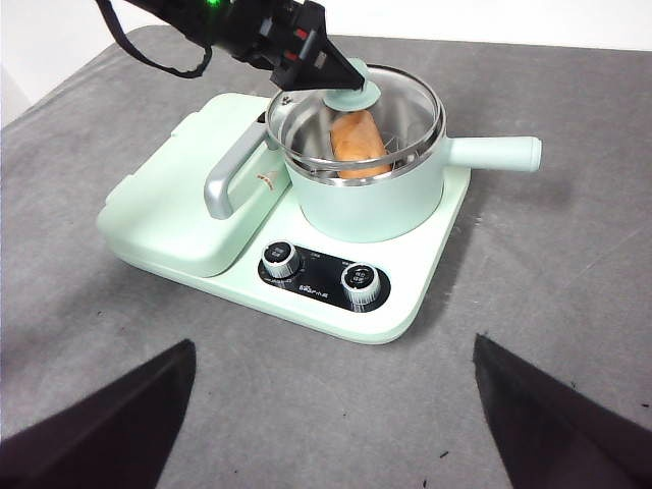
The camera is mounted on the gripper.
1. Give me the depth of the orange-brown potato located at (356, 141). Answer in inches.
16.3in
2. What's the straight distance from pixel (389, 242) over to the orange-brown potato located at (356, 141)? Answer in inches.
4.0in
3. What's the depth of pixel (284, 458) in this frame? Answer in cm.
38.5cm
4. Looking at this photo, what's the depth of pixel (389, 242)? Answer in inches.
17.5in
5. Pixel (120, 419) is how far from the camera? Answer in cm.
8.7cm
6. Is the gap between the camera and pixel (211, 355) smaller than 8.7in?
nope
